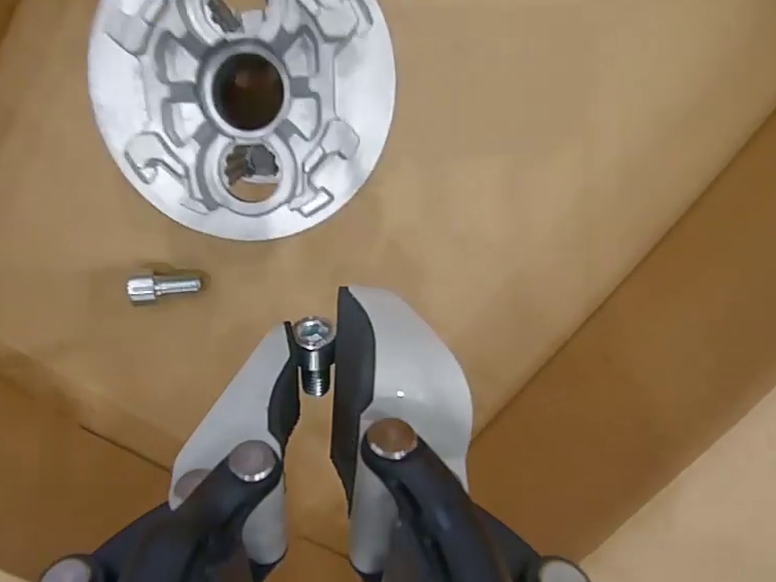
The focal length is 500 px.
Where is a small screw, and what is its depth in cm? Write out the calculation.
Location: (148, 289)
Edges: (126, 288), (203, 288)
Apparent size = 203 - 126 = 77 px
Real size ~ 2.4 cm
Distance from the camera = focal length * real size / apparent size = 500 * 2.4 / 77 = 15.6 cm
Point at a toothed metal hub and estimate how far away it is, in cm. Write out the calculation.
Location: (249, 126)
Edges: (89, 74), (394, 74)
Apparent size = 394 - 89 = 305 px
Real size ~ 5.4 cm
Distance from the camera = focal length * real size / apparent size = 500 * 5.4 / 305 = 8.9 cm
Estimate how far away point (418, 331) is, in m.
0.10
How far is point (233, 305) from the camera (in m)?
0.17
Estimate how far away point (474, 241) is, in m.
0.17
